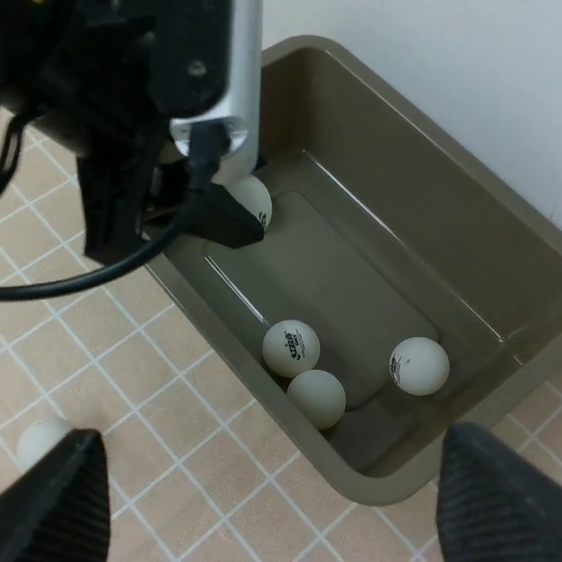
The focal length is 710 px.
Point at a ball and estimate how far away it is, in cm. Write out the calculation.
Position in the image: (419, 360)
Endpoints: (389, 366), (449, 366)
Size in pixels = 449 − 389 = 60 px
Physical size ≈ 3.9 cm
Depth = focal length × physical size ÷ size in pixels = 710 × 3.9 ÷ 60 = 46.1 cm
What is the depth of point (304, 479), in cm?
46.6
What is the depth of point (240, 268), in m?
0.54
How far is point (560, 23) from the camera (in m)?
0.39
